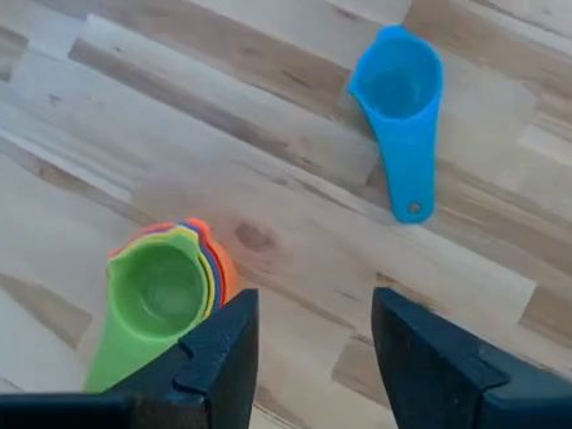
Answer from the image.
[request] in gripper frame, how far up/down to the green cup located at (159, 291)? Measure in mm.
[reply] 79 millimeters down
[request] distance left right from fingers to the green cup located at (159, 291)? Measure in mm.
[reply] 92 millimeters left
